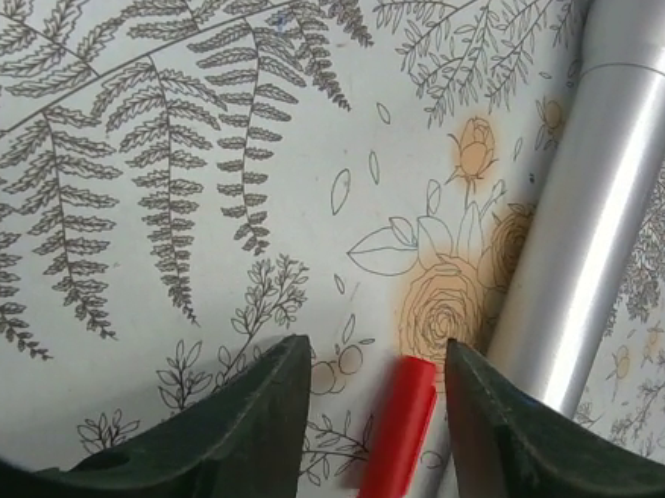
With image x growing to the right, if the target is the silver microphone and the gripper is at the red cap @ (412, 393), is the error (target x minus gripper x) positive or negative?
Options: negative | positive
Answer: positive
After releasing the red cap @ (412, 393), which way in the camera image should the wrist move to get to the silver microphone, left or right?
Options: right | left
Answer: right
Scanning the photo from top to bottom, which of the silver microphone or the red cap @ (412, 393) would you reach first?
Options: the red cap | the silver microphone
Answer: the silver microphone
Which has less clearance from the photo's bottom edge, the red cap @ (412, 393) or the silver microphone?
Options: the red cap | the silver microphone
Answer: the red cap
